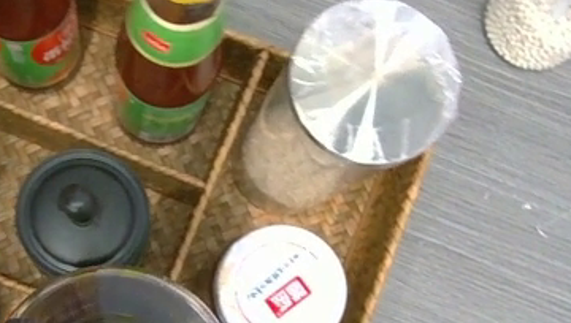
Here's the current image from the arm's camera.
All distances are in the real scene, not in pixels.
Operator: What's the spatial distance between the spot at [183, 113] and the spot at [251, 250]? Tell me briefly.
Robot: About 3 in.
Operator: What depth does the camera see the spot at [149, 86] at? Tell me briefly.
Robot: Close to 13 in.
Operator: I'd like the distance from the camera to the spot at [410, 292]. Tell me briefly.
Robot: 17 in from the camera.
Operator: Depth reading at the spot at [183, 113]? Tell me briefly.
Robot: That's 14 in.
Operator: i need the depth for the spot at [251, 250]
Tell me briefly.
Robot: 13 in.
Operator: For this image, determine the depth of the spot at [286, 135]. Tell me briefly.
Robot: Around 12 in.
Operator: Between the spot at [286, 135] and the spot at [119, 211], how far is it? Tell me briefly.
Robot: Best guess: 3 in.
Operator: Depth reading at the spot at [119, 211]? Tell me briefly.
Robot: It's roughly 12 in from the lens.
